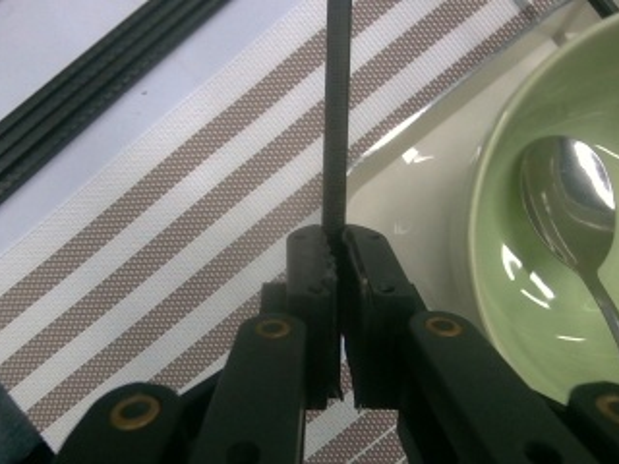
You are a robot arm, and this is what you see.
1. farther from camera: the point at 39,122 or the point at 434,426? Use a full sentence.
Between the point at 39,122 and the point at 434,426, the one lying at greater depth is the point at 39,122.
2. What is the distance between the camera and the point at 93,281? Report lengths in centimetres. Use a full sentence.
The camera is separated from the point at 93,281 by 17.5 cm.
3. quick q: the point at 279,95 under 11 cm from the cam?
no
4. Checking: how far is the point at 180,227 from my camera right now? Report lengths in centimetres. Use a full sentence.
The point at 180,227 sits 17.5 cm from the camera.
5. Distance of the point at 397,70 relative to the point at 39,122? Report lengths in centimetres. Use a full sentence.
In the real scene, the point at 39,122 and the point at 397,70 are separated by 15.1 cm, point to point.
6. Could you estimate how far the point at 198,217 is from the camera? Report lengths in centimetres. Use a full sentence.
From the lens, the point at 198,217 is about 17.5 cm away.
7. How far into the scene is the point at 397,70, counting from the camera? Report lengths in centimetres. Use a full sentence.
The camera's distance to the point at 397,70 comes out to 17.4 cm.
